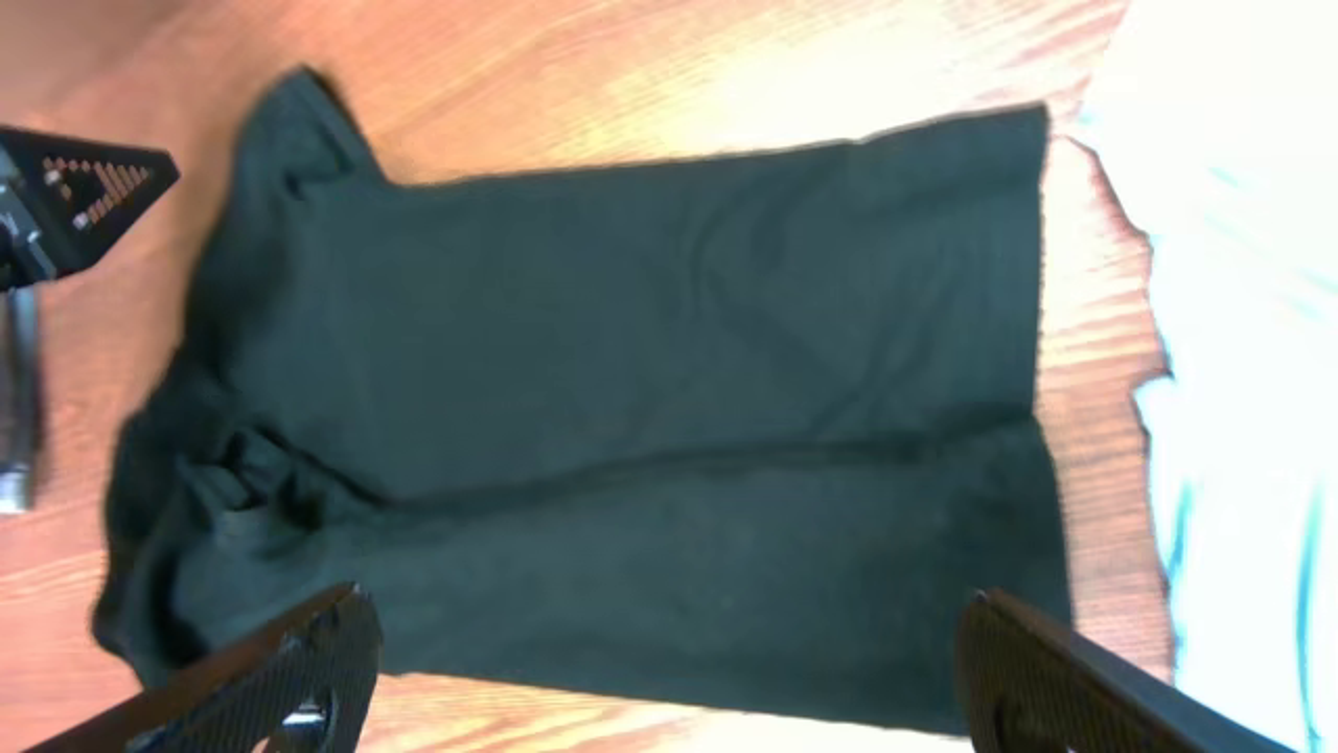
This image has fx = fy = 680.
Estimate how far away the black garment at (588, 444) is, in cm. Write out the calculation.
Physical span ≈ 29.7 cm
Edges: (577, 689), (602, 171)
Span in the image = √((602 - 577)² + (689 - 171)²) = 519 px
Distance = focal length × physical span / span in the image = 680 × 29.7 / 519 = 38.9 cm
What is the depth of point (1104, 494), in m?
0.30
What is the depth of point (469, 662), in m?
0.42
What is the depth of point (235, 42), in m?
0.48
